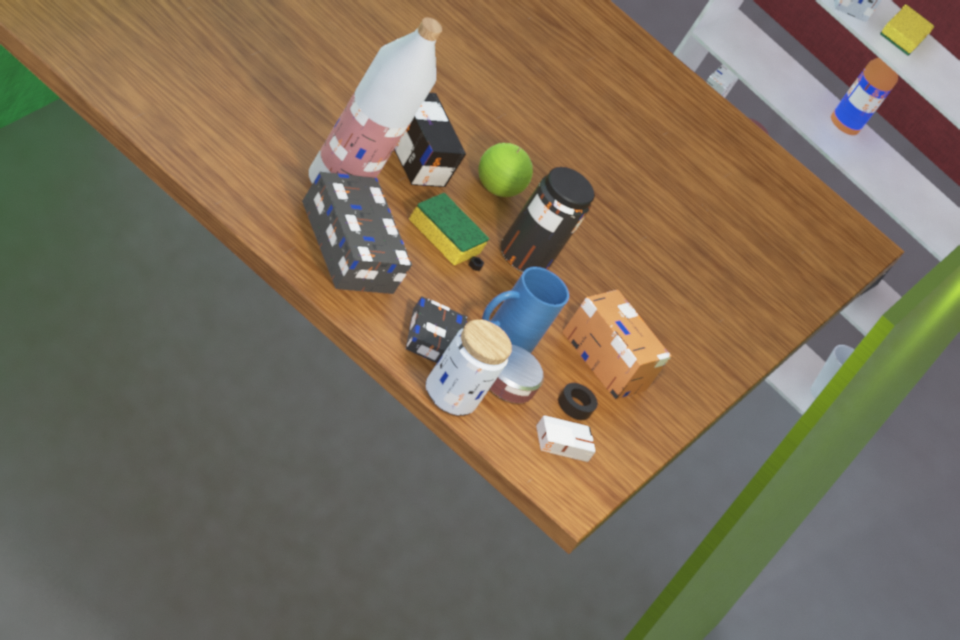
camera-to-sponge located at (449, 228) distance (meters): 4.27
the box located at (433, 329)–the point at (522, 170) distance (meters): 0.39
the box located at (433, 329) camera distance (meters): 4.10
Euclidean distance the jar located at (548, 219) to the sponge located at (449, 228) (meters): 0.14
lens-to-jar located at (548, 219) distance (meters): 4.26
est. distance the point at (616, 345) to the point at (579, 261) (meters): 0.24
distance from camera to the point at (522, 170) (meters): 4.39
